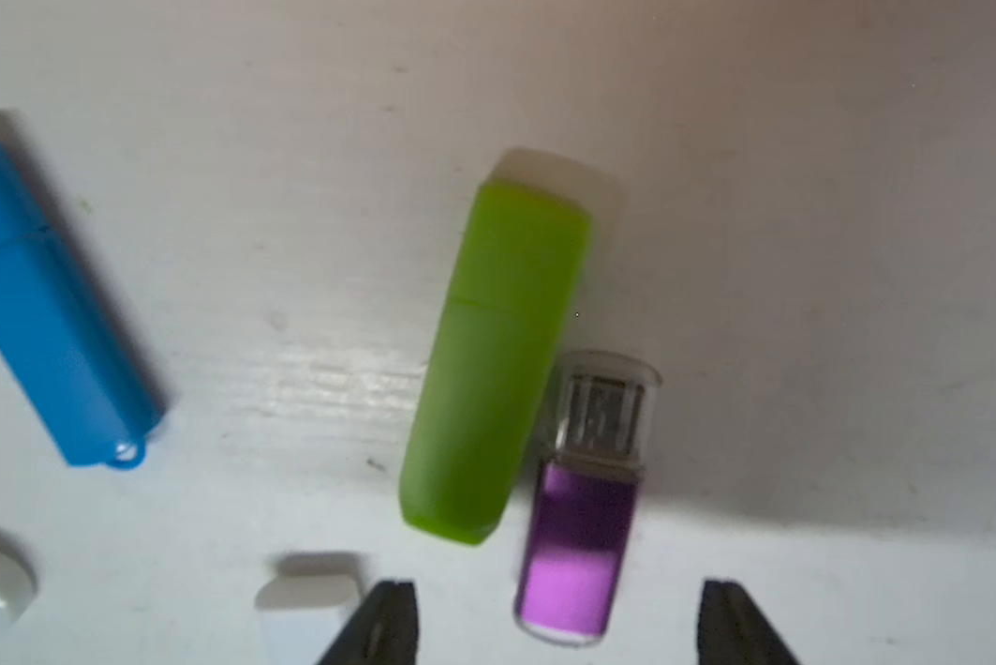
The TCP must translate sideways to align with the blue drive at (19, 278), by 3 inches left.
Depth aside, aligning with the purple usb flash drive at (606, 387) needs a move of 0 inches right and 1 inch up.
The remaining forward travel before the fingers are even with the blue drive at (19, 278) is 1 inch.
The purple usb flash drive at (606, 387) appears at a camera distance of 4 inches.
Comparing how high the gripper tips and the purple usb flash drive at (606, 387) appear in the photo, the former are lower.
